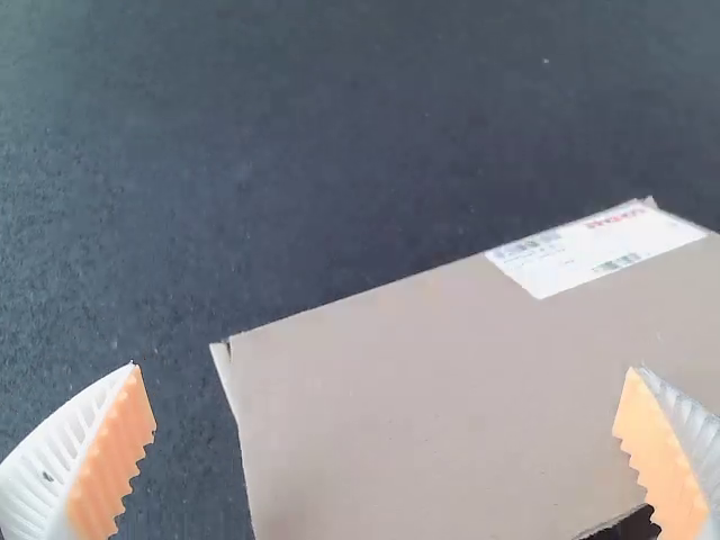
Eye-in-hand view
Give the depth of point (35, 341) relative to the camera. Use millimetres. 284 millimetres
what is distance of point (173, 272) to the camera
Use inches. 11.8 inches
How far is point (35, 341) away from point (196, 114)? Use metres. 0.160 metres
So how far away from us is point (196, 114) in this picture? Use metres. 0.333 metres
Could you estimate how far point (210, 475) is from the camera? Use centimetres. 26.8 centimetres
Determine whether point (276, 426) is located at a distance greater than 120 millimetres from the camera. yes
